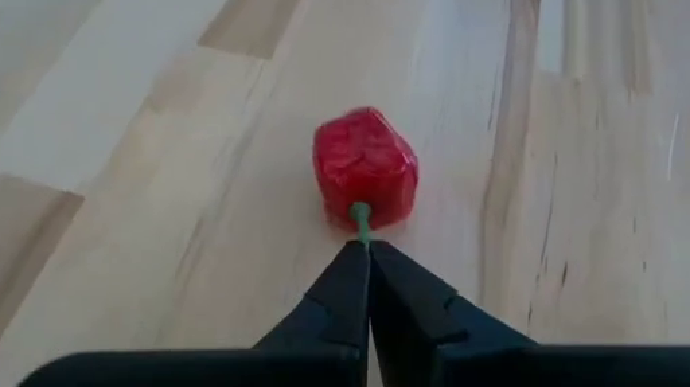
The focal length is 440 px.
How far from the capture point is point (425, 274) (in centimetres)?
8.5

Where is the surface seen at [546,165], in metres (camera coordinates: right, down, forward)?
(0.062, -0.009, 0.137)

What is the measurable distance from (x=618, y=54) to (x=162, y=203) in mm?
164

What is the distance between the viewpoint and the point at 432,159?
13.8cm

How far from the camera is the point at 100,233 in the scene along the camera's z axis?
128 millimetres

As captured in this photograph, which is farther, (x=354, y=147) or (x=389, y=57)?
(x=389, y=57)

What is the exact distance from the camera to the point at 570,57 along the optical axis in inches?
6.14

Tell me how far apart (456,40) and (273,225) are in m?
0.095

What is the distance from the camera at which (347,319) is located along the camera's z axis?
0.066m

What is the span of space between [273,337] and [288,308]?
0.193ft

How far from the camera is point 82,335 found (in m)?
0.116

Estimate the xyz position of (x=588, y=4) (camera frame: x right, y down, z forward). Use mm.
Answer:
(93, -72, 167)

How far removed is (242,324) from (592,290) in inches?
3.72

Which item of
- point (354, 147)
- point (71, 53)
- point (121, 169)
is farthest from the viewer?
point (71, 53)

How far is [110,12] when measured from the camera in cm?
17.1

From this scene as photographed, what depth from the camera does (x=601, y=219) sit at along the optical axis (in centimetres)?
12.9

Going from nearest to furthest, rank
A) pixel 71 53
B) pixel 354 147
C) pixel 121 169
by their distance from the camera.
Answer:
pixel 354 147 → pixel 121 169 → pixel 71 53

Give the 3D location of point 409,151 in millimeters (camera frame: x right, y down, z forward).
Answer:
(17, -11, 117)

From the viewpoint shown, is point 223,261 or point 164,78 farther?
point 164,78

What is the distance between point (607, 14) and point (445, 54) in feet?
0.214

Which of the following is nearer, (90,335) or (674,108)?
(90,335)

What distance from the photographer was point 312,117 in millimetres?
146

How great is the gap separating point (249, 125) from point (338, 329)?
97 mm
